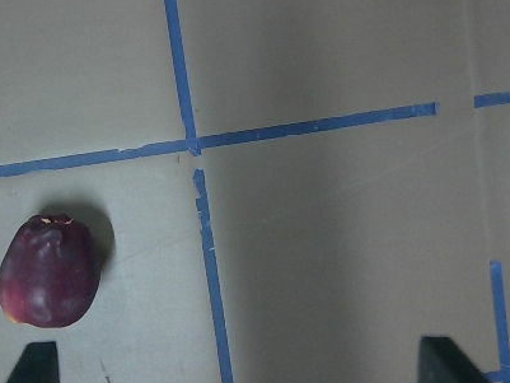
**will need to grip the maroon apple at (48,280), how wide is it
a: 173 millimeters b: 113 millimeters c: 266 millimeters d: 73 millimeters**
d

